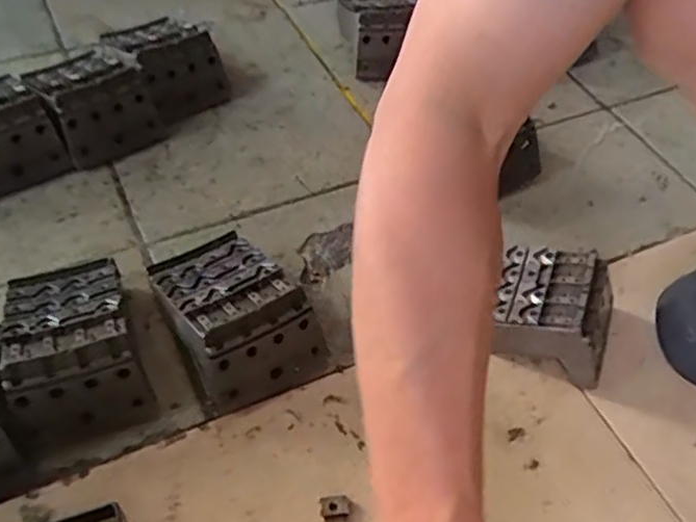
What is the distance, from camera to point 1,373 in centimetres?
44.6

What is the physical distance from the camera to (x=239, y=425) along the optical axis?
50.0 centimetres

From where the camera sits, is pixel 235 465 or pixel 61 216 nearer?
pixel 235 465

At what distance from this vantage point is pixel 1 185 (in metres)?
0.615

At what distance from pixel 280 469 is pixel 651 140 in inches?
20.66

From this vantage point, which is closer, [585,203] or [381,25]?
[585,203]

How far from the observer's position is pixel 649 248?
0.634 m

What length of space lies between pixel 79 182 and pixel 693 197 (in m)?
0.581

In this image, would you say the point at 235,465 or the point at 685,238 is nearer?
the point at 235,465

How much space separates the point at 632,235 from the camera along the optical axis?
641 millimetres

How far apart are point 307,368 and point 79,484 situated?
0.172 meters

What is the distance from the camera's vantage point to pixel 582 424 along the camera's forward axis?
518 millimetres

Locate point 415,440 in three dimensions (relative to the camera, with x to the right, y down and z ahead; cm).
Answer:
(3.1, 8.1, 31.6)

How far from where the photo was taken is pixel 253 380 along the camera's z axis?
49.7cm

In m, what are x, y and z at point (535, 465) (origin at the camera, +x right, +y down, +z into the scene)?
(0.132, 0.145, 0.494)

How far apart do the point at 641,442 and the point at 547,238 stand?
0.198 metres

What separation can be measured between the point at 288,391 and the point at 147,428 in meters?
0.103

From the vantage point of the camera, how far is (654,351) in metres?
0.562

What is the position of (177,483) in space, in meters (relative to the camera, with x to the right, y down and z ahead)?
(-0.115, 0.149, 0.472)

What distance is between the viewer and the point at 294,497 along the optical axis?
0.469 meters

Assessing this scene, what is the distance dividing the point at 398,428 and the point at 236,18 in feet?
2.098

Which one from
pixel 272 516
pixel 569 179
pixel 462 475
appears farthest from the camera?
pixel 569 179

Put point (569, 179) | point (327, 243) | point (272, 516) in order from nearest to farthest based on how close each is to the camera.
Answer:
point (272, 516)
point (327, 243)
point (569, 179)
